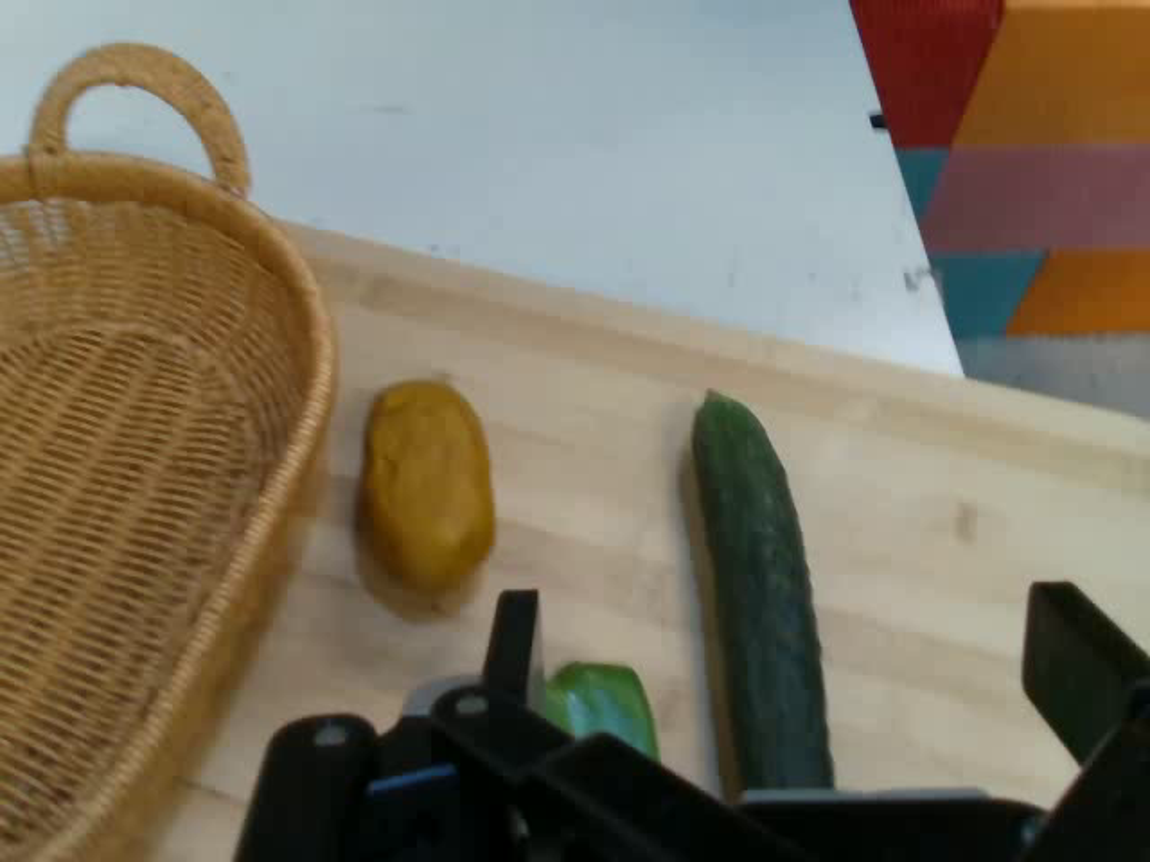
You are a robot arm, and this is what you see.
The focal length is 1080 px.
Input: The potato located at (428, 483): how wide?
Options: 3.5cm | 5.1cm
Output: 5.1cm
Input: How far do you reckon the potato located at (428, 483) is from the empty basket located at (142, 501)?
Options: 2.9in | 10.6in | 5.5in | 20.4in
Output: 5.5in
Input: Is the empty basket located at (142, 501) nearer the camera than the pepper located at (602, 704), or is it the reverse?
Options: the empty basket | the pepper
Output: the pepper
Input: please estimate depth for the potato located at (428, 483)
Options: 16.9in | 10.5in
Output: 16.9in
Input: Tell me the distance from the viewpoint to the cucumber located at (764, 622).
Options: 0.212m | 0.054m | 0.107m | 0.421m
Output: 0.421m
